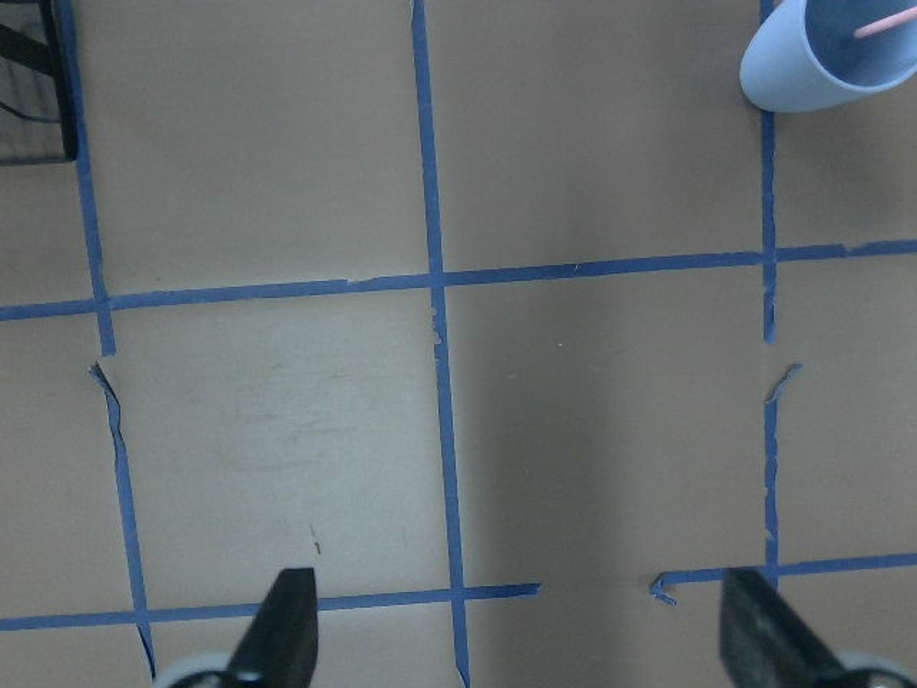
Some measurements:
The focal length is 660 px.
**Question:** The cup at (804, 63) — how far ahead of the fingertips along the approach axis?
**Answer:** 235 mm ahead.

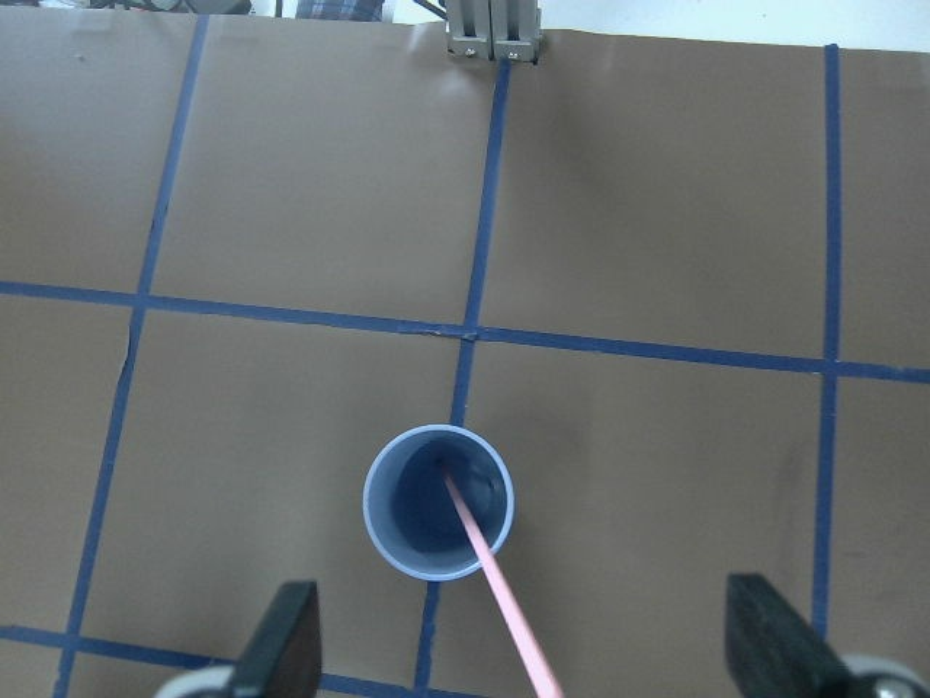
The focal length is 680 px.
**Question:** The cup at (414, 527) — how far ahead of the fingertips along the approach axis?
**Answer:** 258 mm ahead.

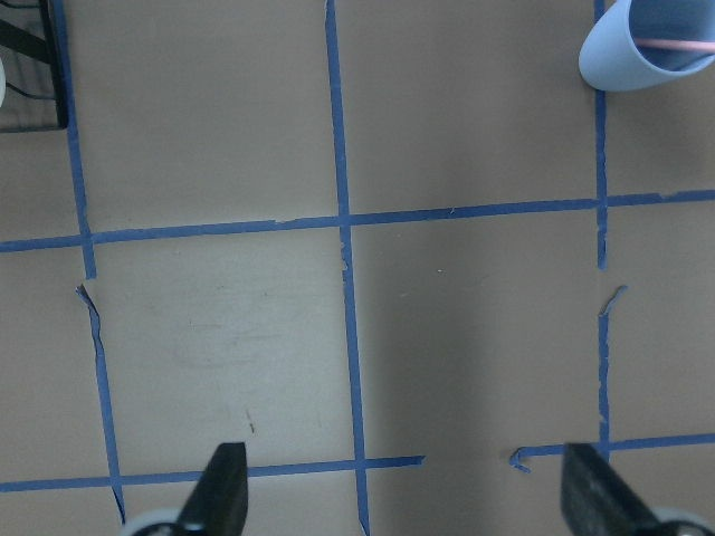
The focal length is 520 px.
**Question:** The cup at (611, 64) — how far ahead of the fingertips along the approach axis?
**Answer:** 268 mm ahead.

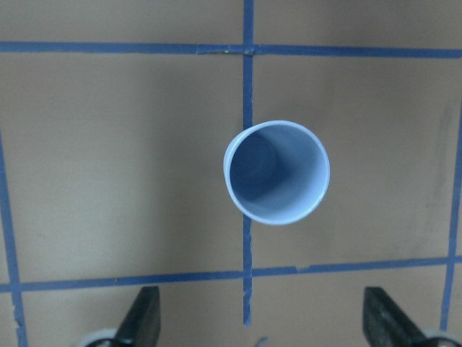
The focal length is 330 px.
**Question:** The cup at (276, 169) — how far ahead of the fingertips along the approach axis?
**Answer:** 234 mm ahead.

